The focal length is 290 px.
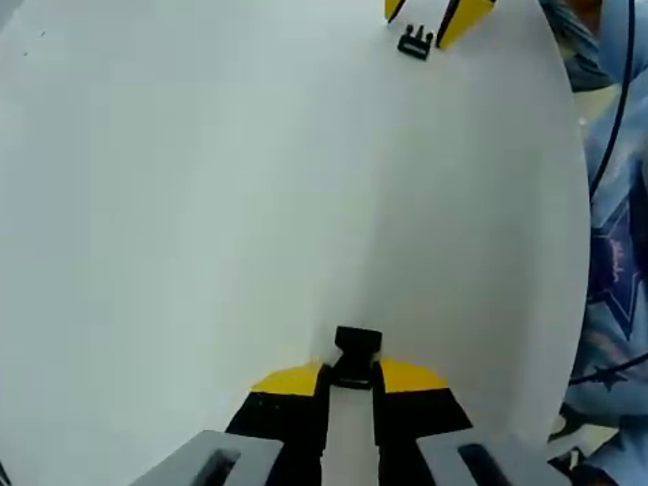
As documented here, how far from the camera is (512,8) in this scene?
16.4 cm

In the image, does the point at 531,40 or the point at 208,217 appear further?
the point at 531,40

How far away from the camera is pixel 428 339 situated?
12.9 cm

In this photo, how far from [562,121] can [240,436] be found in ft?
0.87

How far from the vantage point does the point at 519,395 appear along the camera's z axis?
0.413 ft

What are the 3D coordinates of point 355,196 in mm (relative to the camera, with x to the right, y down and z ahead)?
(15, -22, 136)

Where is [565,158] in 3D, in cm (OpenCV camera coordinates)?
(17.1, -5.8, 14.4)

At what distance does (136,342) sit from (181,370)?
0.098ft

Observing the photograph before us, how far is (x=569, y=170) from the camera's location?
0.470 feet

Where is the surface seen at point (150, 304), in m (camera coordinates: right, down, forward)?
(-0.089, 0.032, 0.126)

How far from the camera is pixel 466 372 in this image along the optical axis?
5.02 inches

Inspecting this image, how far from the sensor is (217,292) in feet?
0.42

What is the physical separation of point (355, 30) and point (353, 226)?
5.11 inches

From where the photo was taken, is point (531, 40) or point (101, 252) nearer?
point (101, 252)

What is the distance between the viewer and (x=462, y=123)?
14.3 cm

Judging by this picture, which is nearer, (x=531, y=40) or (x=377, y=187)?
(x=377, y=187)

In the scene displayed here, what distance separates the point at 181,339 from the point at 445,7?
289 millimetres

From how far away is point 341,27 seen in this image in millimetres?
148

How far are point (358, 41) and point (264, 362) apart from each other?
0.621 feet

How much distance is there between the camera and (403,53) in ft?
0.48
